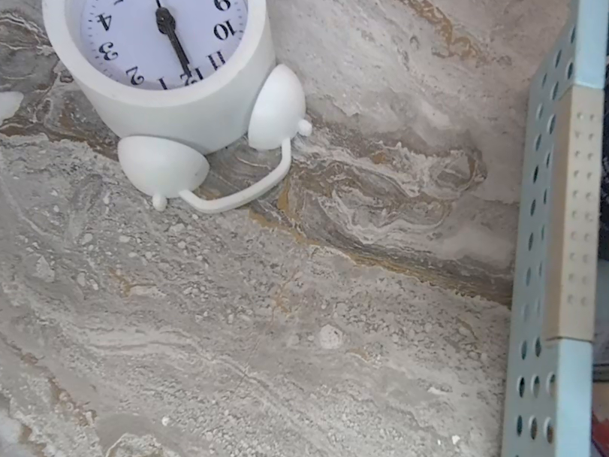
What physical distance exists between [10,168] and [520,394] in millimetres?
237

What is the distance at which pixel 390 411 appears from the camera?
212mm

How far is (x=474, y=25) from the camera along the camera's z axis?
0.26 metres

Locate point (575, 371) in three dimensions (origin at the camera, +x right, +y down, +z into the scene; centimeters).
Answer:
(8.0, 4.0, 13.6)

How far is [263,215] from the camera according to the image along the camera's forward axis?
0.24 m

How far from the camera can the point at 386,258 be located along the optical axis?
0.23 m

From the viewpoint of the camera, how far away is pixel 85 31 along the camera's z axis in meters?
0.23

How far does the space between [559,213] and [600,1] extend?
0.235ft

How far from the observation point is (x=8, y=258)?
0.23 metres

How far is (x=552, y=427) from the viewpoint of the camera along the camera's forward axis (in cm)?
13.7

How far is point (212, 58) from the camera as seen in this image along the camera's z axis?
227mm

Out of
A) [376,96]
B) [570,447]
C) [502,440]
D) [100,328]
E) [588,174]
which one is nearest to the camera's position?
[570,447]

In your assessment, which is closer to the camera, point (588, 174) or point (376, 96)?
point (588, 174)

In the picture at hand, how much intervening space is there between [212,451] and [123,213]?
0.345 ft

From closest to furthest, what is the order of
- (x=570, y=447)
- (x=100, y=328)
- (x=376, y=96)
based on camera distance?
1. (x=570, y=447)
2. (x=100, y=328)
3. (x=376, y=96)

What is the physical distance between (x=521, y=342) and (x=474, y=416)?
3.9 cm

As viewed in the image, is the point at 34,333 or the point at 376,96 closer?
the point at 34,333

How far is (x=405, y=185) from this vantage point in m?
0.24

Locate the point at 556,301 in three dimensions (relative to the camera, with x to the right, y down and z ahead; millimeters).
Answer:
(77, 21, 143)

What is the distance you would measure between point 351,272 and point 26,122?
158 mm

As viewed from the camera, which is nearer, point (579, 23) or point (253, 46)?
point (579, 23)

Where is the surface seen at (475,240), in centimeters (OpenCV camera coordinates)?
(8.2, 0.6, 23.2)

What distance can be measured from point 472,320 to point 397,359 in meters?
0.04
